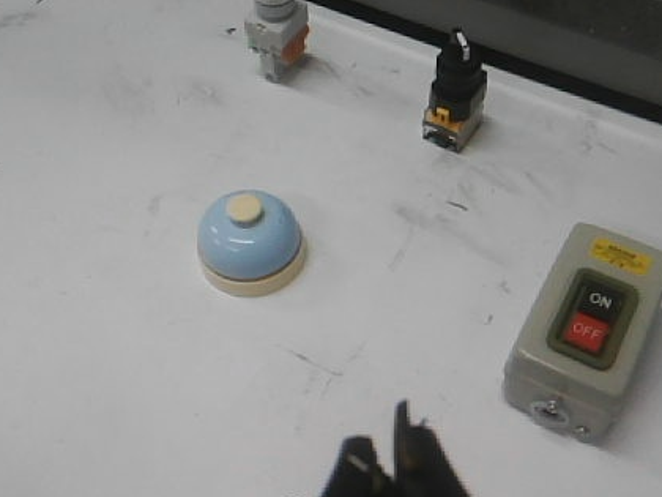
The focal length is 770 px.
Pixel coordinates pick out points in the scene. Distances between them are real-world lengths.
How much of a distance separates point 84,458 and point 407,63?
0.34 meters

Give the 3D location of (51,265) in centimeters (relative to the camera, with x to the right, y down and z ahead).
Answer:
(-16.3, 1.1, 46.7)

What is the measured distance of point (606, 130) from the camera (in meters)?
0.52

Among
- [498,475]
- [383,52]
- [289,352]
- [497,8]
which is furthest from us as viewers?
[383,52]

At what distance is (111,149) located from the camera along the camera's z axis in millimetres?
524

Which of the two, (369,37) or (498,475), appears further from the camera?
(369,37)

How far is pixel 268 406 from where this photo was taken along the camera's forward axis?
1.332ft

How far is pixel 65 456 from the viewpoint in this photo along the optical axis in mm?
393

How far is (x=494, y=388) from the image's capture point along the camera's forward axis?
1.332ft

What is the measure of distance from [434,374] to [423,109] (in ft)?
0.67

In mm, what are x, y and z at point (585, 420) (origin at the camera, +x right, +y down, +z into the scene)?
(124, 84, 370)

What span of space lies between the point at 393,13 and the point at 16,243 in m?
0.31

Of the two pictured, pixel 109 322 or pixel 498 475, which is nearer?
pixel 498 475

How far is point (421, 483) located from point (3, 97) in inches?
21.11

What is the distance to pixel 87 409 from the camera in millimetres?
409

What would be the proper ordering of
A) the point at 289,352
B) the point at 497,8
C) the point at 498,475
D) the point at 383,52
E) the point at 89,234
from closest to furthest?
1. the point at 498,475
2. the point at 289,352
3. the point at 89,234
4. the point at 497,8
5. the point at 383,52

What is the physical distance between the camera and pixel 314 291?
449 mm

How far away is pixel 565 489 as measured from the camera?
1.217ft

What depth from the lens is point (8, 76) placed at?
56.9 centimetres

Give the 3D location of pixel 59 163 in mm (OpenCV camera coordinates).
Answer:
(-175, -54, 518)

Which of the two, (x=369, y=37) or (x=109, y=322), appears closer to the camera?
(x=109, y=322)

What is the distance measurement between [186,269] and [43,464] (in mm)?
131

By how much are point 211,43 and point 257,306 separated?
23.6cm
